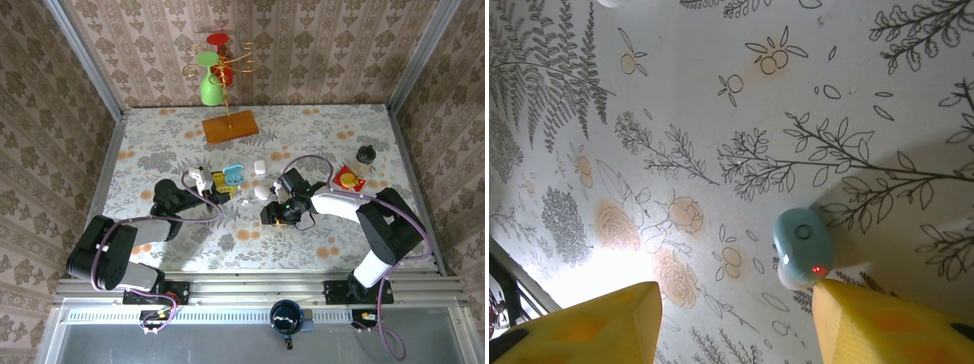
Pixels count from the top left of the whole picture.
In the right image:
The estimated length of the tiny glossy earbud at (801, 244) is 0.024m.
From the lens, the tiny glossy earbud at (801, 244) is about 0.086m away.
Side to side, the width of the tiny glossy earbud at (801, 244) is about 0.016m.
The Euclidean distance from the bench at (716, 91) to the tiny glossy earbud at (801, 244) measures 0.056m.
